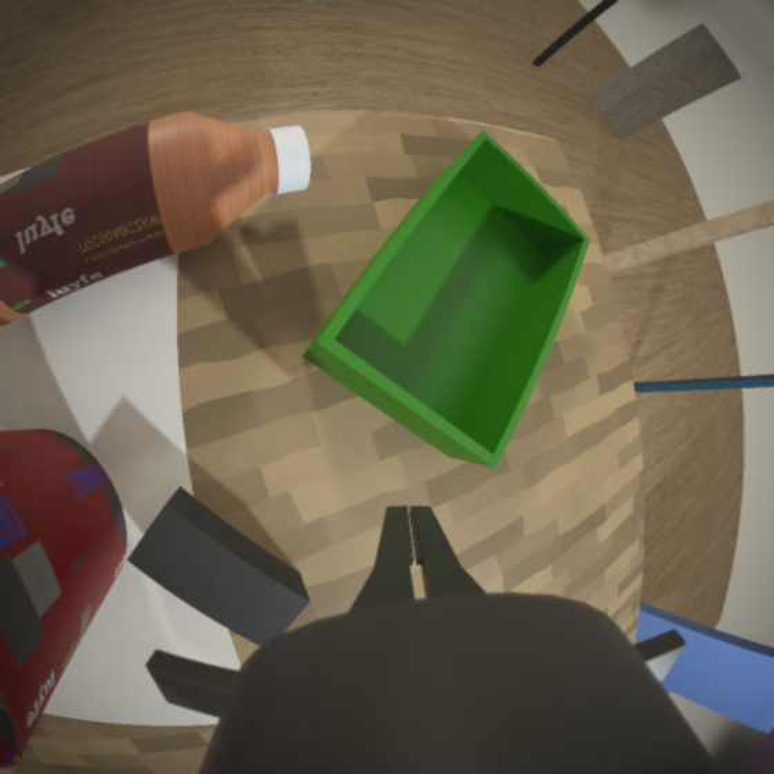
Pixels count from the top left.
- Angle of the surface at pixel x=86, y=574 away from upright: 1°
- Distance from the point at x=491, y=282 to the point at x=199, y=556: 20 cm
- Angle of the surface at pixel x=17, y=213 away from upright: 78°
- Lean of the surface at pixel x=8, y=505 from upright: 1°
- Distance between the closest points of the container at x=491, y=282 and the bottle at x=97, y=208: 4 cm
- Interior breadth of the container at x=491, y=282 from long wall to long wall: 8 cm
